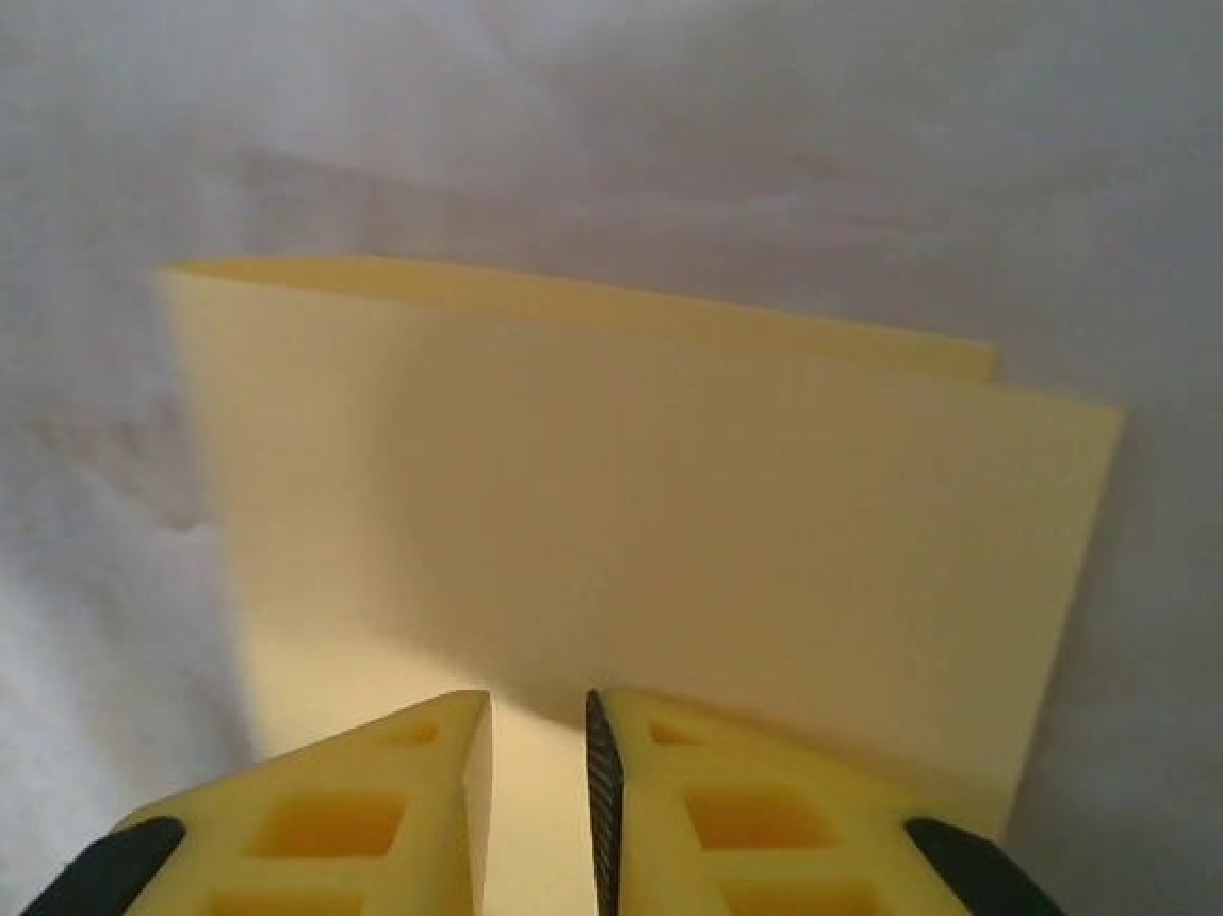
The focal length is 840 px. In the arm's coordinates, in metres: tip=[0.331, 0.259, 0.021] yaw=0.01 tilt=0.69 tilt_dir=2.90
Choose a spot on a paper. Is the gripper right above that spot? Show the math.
Paper: pixel (646, 533)
Spot straight below the gripper: (563, 717)
Gap right in the picture ≈ 0.010 m
Gap up in the picture ≈ 0.026 m
Picture right, in the arm's axes = (cos(yaw), sin(yaw)) = (cos(0.01), sin(0.01)) = (1.000, 0.010)
Picture up, in the arm's axes = (-sin(yaw), cos(yaw)) = (-0.010, 1.000)
Move = gap right × picture right + gap up × picture up = 0.010 × (1.000, 0.010) + 0.026 × (-0.010, 1.000) = (0.010, 0.026) m
New position = tip + move = (0.331, 0.259) + (0.010, 0.026) = (0.341, 0.285) m
Distance to move = √(0.010² + 0.026²) = 0.028 m
Lined up (within 0.02 m)? 0.028 ≥ 0.02, so no
